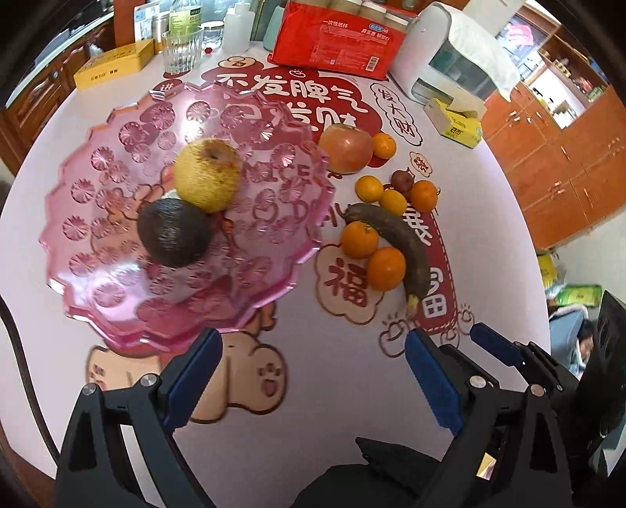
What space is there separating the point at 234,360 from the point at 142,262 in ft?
0.40

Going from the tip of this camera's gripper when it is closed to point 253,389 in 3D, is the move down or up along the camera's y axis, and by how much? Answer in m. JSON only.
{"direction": "down", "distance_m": 0.075}

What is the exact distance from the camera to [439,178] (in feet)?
1.20

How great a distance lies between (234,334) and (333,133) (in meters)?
0.24

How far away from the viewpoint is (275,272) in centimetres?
16.5

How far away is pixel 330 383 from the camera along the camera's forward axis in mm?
210

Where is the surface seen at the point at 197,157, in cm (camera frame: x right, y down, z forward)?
(-9.3, -8.8, 16.7)

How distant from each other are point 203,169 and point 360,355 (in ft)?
0.73

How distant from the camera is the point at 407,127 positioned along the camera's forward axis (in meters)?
0.39

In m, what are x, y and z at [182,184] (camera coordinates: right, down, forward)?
(-0.107, -0.067, 0.171)

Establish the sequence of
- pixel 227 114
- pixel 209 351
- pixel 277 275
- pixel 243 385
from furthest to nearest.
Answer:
pixel 227 114 → pixel 243 385 → pixel 277 275 → pixel 209 351

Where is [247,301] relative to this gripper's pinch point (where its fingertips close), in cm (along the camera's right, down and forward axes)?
(-4.1, -1.2, 1.8)

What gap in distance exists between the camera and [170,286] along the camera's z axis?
6.76 inches

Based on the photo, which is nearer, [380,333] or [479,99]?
[380,333]

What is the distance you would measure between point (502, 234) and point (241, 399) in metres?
0.54

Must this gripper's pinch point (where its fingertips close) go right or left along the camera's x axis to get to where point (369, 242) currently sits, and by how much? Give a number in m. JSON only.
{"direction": "right", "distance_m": 0.057}

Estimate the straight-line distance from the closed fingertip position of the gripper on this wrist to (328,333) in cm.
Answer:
10.0

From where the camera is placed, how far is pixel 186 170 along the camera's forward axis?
0.547 ft

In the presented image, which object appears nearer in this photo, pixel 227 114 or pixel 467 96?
pixel 227 114

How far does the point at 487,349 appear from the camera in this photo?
0.16 meters

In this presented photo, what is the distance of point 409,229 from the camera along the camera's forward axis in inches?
10.16

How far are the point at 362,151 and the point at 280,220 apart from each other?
0.14m

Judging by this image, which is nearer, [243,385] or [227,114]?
[243,385]

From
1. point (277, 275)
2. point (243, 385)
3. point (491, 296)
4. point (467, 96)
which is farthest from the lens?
point (467, 96)

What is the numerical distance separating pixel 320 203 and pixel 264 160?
3.66 inches

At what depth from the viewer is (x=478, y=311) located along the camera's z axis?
29.7 cm

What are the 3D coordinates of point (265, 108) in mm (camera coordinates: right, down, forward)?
(-49, -167, 214)
